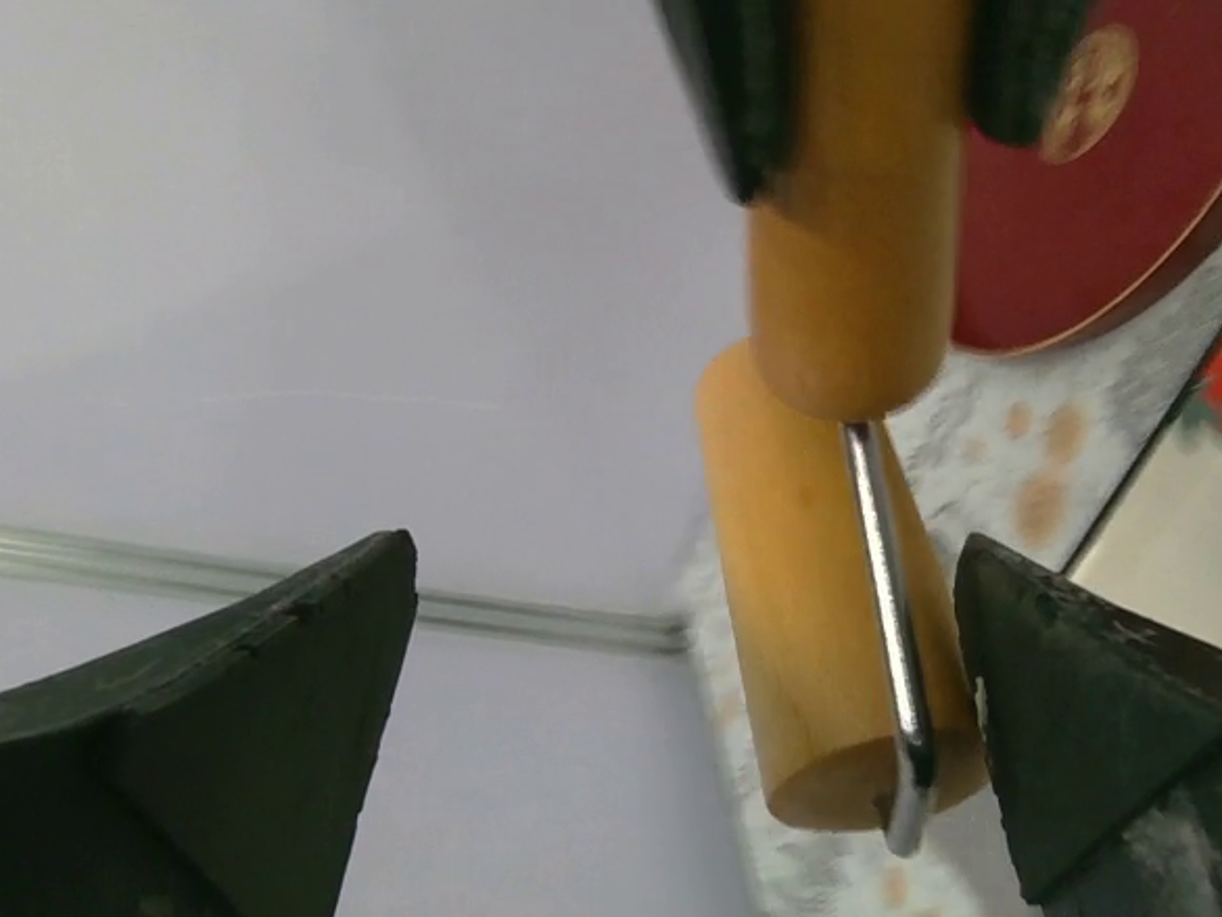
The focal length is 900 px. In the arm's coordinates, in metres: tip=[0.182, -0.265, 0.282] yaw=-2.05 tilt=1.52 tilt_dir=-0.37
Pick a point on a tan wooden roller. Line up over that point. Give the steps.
Tan wooden roller: at (776, 462)
Where the gripper would land: (760, 557)
Offset right in the picture ≈ 0.001 m
Offset up in the picture ≈ 0.019 m
Picture right, in the arm's axes = (cos(yaw), sin(yaw)) = (cos(-2.05), sin(-2.05)) = (-0.461, -0.887)
Picture up, in the arm's axes = (-sin(yaw), cos(yaw)) = (0.887, -0.461)
Move = offset right · picture right + offset up · picture up = 0.001 · (-0.461, -0.887) + 0.019 · (0.887, -0.461) = (0.016, -0.010) m
Goal = tip + move = (0.182, -0.265) + (0.016, -0.010) = (0.198, -0.275) m
Distance to move = √(0.016² + (-0.010)²) = 0.019 m
Lined up before moving (within 0.02 m)? 0.019 < 0.02, so yes
